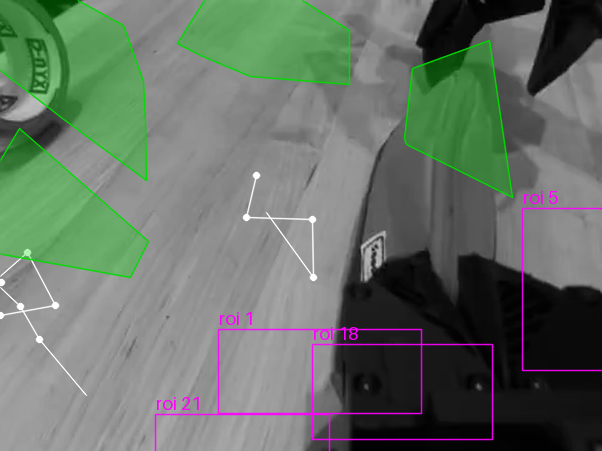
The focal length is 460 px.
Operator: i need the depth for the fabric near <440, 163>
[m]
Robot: 0.220
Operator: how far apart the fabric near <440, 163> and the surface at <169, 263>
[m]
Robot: 0.174
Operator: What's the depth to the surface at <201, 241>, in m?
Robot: 0.305
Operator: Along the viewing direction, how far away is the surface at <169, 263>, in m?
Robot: 0.291
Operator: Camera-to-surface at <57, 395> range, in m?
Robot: 0.235
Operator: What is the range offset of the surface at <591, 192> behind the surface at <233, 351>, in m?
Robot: 0.101
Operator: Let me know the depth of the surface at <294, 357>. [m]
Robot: 0.252
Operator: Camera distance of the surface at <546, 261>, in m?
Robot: 0.305
